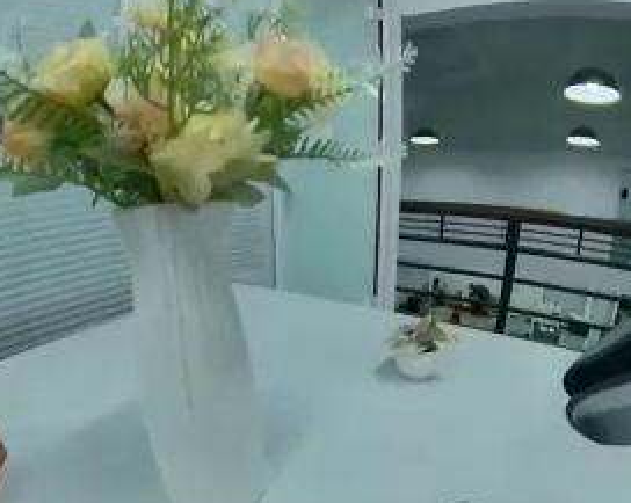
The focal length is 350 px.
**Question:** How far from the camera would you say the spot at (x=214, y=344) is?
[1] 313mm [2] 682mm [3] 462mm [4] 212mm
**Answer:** 4

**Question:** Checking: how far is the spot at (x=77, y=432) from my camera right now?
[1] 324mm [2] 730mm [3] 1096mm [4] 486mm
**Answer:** 1

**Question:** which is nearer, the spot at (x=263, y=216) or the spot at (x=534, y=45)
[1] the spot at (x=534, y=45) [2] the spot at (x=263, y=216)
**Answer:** 2

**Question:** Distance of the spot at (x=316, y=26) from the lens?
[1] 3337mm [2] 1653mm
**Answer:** 2

